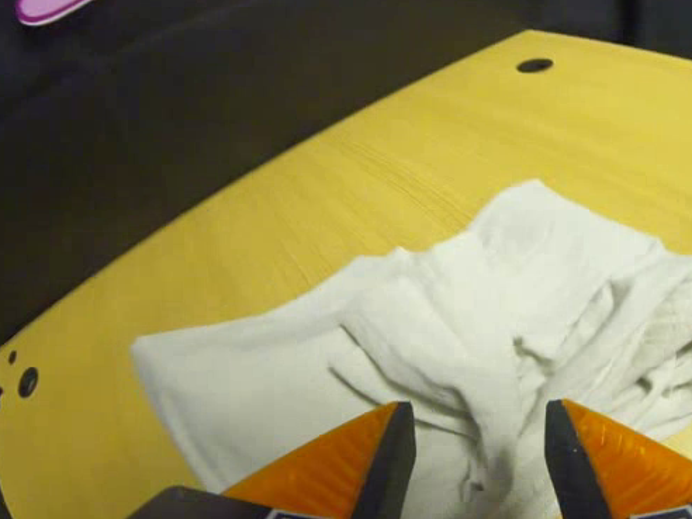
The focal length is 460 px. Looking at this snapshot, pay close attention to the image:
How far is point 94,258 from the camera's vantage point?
0.540m

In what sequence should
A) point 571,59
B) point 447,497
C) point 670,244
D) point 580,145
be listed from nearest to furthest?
point 447,497
point 670,244
point 580,145
point 571,59

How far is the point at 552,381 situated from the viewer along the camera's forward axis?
0.698 ft

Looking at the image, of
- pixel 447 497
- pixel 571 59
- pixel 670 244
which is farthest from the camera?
pixel 571 59

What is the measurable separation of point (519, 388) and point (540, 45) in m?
0.659

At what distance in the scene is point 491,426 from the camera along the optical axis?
199mm

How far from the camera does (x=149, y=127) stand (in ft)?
1.539

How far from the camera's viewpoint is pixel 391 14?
51.7cm

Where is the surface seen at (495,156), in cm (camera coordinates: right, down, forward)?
(15.1, -11.9, 42.9)

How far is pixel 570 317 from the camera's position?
24.1cm

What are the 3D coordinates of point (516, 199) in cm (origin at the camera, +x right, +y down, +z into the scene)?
(13.4, -5.4, 33.3)

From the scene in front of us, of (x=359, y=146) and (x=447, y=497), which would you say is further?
(x=359, y=146)

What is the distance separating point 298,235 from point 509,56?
0.472 metres

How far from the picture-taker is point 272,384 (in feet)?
0.867

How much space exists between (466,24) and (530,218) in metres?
0.463

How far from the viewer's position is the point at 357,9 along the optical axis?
490 mm

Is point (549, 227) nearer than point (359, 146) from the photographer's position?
Yes

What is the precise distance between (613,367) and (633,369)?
0.011m

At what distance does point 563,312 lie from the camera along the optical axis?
246 millimetres

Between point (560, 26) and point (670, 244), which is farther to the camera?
point (560, 26)

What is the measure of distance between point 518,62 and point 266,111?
0.383 metres

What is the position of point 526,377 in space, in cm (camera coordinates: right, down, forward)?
(9.5, 7.6, 22.6)

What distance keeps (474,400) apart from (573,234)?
15.8 cm
